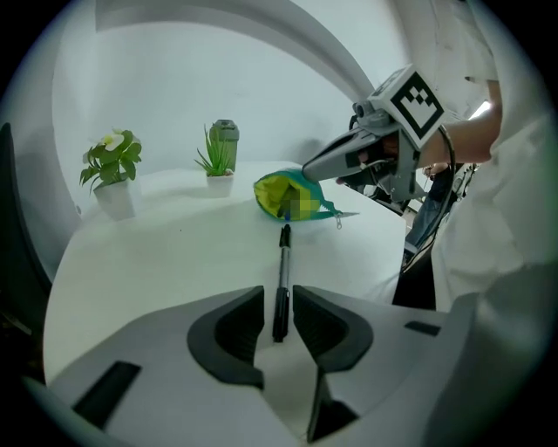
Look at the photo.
The image puts the pencil pouch at pixel column 290, row 196 at a depth of 0.20 metres.
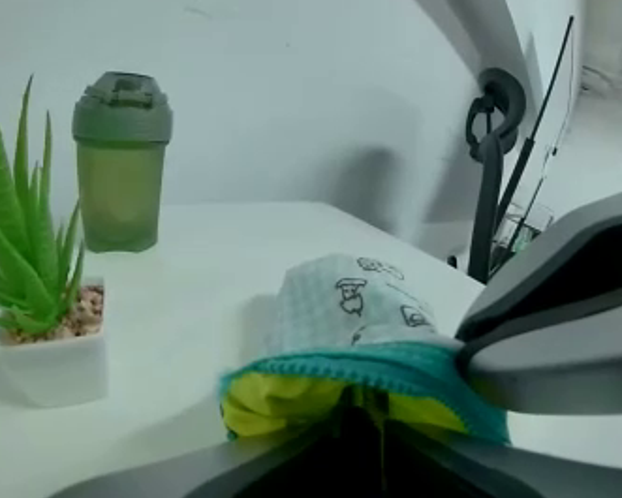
The image puts the point at column 536, row 98 at a depth of 1.17 metres.
